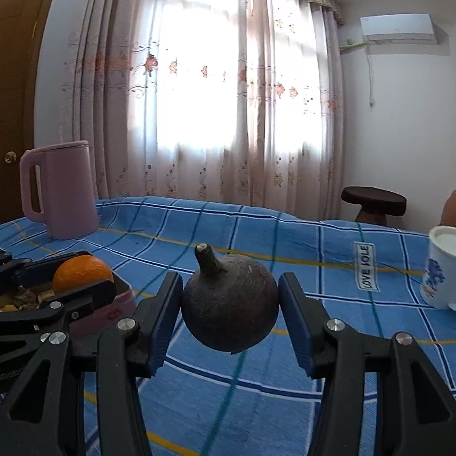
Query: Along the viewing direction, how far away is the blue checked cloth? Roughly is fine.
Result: 50 mm
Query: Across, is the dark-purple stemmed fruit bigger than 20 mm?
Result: yes
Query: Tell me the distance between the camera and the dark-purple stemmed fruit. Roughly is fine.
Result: 94 mm
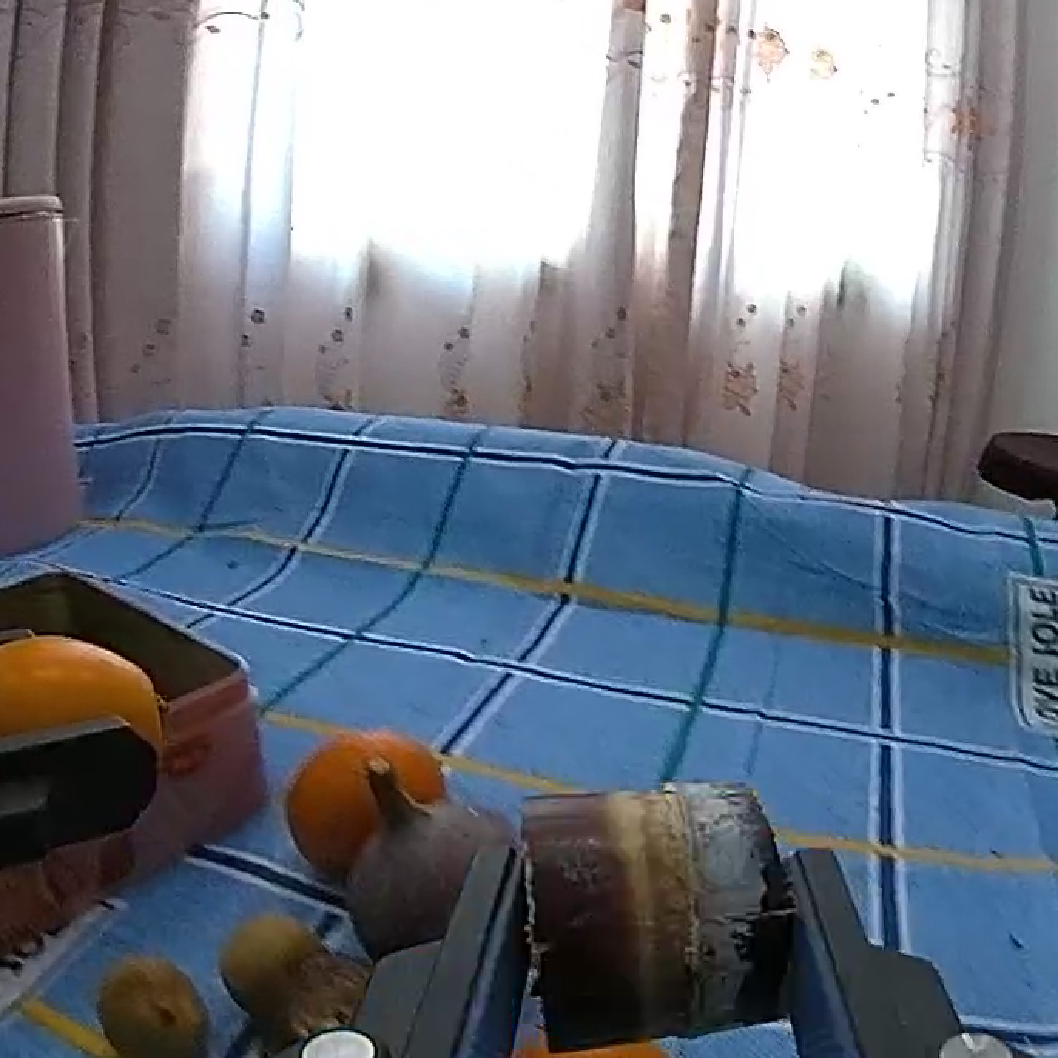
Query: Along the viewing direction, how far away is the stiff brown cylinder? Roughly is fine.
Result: 104 mm
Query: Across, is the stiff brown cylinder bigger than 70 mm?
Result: no
